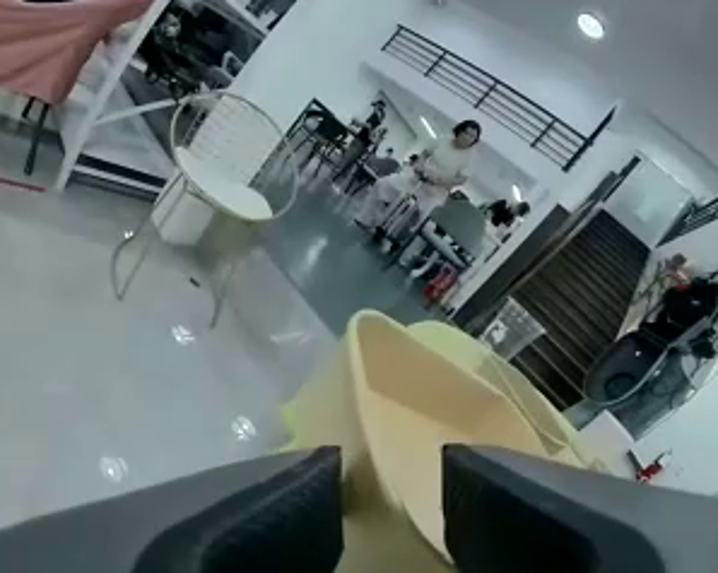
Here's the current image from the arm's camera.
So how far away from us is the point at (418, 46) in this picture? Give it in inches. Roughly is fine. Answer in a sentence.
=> From the lens, the point at (418, 46) is about 271 inches away.
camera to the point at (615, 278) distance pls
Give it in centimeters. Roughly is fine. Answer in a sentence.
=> Looking through the camera, the point at (615, 278) is about 417 centimeters away.
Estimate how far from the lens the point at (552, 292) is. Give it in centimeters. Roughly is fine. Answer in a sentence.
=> The point at (552, 292) sits 356 centimeters from the camera.
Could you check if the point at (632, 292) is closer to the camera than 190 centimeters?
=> no
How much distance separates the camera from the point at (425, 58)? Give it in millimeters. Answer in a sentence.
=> From the viewpoint of this photo, the point at (425, 58) is 6835 millimeters away.
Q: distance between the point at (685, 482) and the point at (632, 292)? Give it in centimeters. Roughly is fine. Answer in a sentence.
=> The direct distance between the point at (685, 482) and the point at (632, 292) works out to 256 centimeters.
